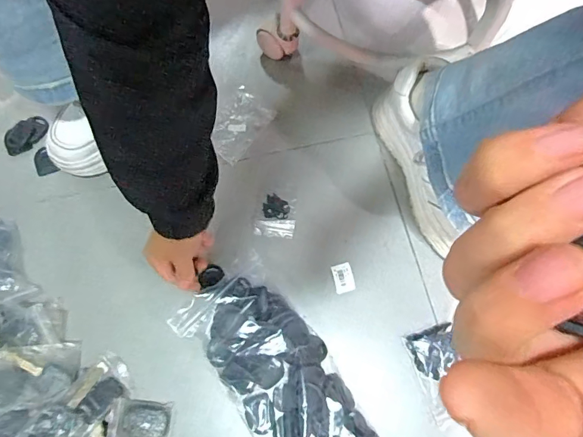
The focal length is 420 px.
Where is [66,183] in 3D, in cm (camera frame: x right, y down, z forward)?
(-29.3, -4.6, 53.9)

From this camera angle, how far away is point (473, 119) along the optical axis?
377mm

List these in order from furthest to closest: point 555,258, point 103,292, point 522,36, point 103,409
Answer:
1. point 103,292
2. point 103,409
3. point 522,36
4. point 555,258

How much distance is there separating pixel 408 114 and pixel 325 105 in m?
0.144

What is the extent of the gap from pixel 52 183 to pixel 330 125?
1.239 feet

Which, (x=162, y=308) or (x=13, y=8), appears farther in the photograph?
(x=162, y=308)

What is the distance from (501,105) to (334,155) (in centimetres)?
24.8

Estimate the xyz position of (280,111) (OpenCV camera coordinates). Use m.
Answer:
(-0.015, -0.147, 0.575)

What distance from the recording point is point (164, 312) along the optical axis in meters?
0.509

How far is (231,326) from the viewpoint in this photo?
1.505ft

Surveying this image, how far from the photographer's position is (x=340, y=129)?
57.5 centimetres

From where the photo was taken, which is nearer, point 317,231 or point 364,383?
point 364,383

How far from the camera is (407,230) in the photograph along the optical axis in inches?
21.17

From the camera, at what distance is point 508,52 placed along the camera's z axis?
33.8cm

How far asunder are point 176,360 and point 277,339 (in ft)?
0.415

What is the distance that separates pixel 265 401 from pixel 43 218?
1.153 ft

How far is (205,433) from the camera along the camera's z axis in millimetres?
466

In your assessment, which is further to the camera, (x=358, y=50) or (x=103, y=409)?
(x=358, y=50)

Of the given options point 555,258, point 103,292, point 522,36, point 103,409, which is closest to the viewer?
point 555,258

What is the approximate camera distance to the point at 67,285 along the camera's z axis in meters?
0.496

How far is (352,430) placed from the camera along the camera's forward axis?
454 millimetres

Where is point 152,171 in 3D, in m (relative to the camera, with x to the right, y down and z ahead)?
(-0.117, -0.040, 0.349)

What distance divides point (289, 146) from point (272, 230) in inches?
4.76
